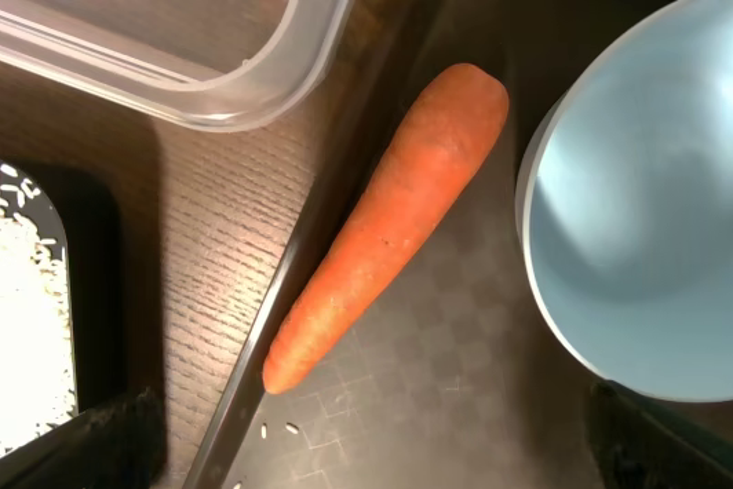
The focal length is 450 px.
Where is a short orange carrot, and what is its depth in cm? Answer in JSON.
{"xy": [441, 145], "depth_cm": 13.8}
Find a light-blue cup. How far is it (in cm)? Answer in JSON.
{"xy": [664, 185], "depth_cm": 16.9}
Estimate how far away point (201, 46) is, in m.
0.160
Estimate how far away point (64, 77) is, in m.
0.163
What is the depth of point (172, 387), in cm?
19.3
